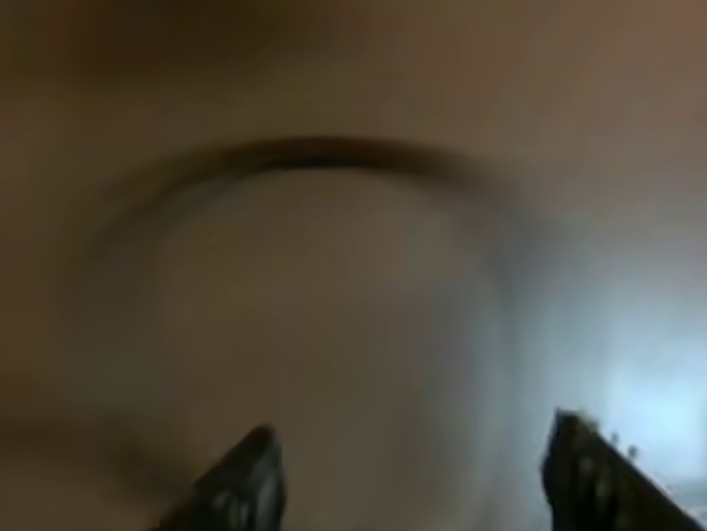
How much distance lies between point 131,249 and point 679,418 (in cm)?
19.4

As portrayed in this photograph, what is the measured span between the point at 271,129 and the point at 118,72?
5.0cm

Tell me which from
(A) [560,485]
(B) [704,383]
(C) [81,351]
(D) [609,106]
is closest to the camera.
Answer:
(A) [560,485]

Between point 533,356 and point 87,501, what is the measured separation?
174mm

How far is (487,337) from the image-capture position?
0.207 m

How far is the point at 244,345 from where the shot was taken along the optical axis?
218 millimetres

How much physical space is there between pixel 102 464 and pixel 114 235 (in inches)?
3.46

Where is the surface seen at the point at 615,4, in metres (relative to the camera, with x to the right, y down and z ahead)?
(0.077, -0.076, 0.174)

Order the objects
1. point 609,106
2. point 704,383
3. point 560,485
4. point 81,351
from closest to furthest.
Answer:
point 560,485 → point 609,106 → point 704,383 → point 81,351

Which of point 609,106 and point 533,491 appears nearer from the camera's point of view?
point 609,106

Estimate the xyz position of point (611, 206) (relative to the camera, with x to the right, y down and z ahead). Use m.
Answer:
(0.082, -0.018, 0.190)

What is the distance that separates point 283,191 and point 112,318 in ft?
0.248

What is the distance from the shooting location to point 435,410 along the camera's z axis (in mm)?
216

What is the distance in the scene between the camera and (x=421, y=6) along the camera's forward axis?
181 mm

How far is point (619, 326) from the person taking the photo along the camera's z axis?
0.200 meters

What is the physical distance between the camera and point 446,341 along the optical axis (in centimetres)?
20.9

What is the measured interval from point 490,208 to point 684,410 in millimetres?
98

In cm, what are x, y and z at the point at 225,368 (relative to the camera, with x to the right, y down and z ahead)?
(-4.4, 3.6, 22.1)

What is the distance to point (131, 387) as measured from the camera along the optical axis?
22.7cm

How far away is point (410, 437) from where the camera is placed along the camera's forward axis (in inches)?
8.67

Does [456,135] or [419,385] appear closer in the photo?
[456,135]

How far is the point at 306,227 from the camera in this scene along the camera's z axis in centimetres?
20.4

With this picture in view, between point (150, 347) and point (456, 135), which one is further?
point (150, 347)
